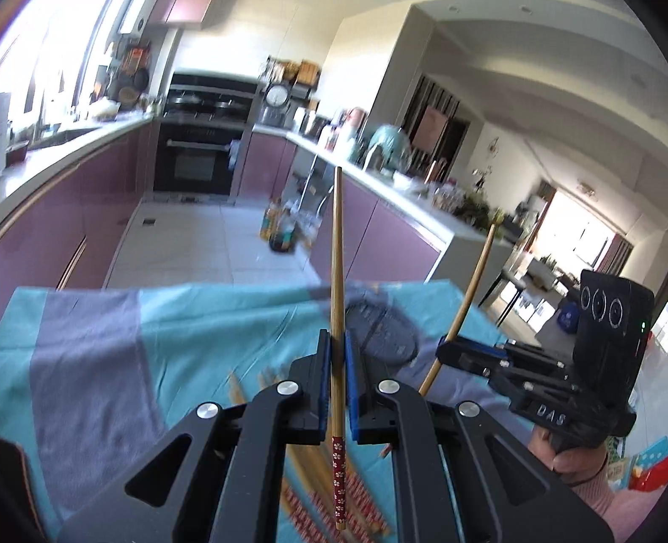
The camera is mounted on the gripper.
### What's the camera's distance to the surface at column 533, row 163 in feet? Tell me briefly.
It's 15 feet away.

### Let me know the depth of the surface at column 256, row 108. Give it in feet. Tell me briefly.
Around 7 feet.

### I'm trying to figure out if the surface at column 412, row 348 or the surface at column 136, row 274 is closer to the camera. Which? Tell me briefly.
That's the surface at column 412, row 348.

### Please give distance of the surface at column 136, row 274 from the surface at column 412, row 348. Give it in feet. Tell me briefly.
approx 5 feet

